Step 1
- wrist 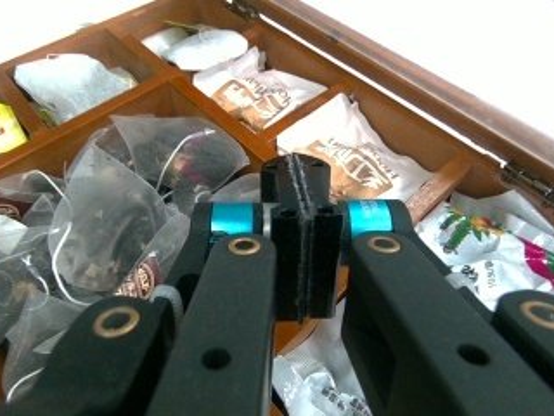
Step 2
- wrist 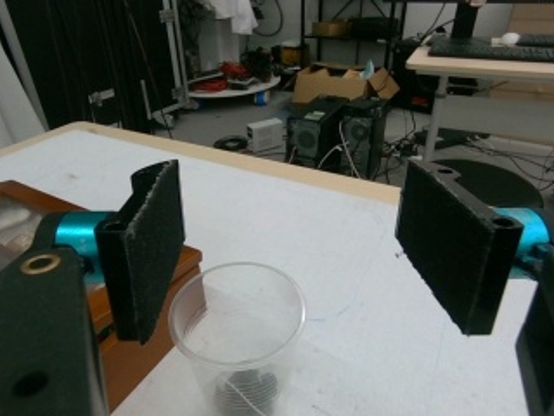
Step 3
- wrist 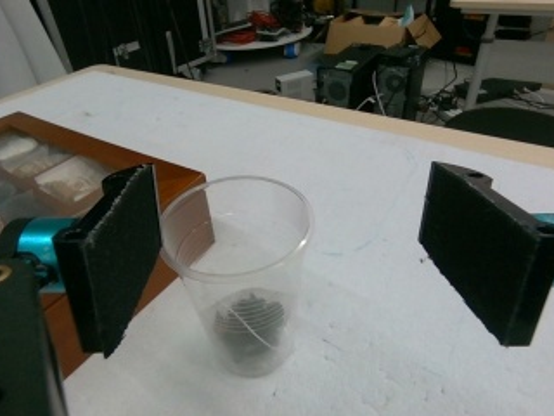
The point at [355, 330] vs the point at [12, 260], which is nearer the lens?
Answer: The point at [12, 260]
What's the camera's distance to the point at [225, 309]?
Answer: 159 millimetres
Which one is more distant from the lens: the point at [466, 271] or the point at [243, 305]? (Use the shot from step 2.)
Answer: The point at [243, 305]
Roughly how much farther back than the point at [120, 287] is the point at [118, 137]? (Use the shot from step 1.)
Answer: 44 millimetres
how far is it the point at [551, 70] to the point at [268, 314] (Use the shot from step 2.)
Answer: 1291 millimetres
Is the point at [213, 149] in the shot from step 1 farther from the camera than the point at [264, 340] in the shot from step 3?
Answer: No
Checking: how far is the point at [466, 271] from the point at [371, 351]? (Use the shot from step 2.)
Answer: 220 millimetres
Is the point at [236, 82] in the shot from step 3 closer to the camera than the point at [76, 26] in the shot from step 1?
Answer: No
